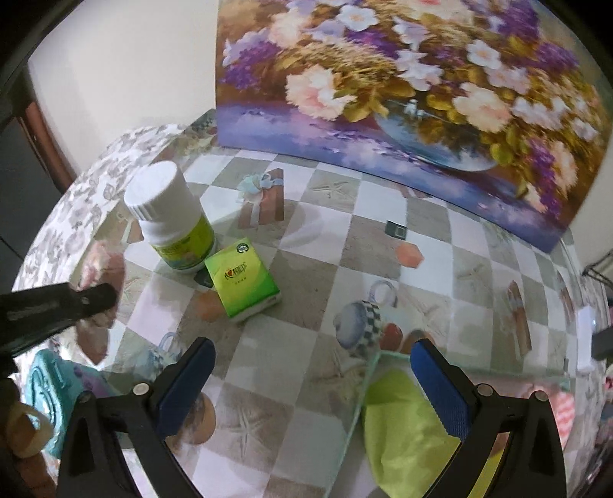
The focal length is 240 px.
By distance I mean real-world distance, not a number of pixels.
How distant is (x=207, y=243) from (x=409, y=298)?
196 millimetres

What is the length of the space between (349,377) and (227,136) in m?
0.353

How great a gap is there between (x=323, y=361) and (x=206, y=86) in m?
0.481

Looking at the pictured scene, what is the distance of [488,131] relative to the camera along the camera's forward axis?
0.609 ft

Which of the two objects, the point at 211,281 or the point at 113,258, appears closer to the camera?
the point at 113,258

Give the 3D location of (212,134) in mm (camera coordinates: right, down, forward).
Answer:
(-169, -235, 332)

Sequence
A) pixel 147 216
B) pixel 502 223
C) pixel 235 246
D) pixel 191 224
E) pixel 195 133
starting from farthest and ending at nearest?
pixel 195 133 > pixel 502 223 > pixel 235 246 > pixel 191 224 > pixel 147 216

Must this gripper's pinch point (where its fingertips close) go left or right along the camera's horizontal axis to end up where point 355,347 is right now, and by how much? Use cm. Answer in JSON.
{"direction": "right", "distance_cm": 3.7}

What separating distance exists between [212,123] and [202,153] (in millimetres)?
83

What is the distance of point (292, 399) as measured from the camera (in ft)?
0.549

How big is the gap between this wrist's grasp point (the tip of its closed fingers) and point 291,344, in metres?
0.067

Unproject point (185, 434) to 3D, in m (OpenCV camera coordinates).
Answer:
(-0.107, 0.141, 0.144)

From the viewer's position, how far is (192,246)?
0.602 ft

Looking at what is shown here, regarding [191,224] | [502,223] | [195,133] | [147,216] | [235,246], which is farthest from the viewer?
[195,133]

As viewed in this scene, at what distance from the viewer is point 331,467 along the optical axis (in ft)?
0.457

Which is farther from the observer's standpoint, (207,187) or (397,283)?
(207,187)

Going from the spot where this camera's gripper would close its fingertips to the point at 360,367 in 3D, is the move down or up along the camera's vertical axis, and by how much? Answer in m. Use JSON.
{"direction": "down", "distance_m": 0.044}

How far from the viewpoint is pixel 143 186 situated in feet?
0.439

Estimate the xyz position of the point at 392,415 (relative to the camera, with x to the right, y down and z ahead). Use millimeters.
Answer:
(65, 116, 152)

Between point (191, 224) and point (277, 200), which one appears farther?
point (277, 200)

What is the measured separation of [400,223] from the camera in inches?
9.85

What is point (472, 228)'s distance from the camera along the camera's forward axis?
255 millimetres

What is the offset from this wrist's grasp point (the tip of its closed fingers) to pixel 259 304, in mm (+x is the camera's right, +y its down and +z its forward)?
(-42, -9, 57)

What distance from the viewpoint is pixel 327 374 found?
178mm

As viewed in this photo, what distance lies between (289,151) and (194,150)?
0.525 feet

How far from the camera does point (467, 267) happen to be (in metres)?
0.226

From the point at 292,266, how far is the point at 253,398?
12.5 centimetres
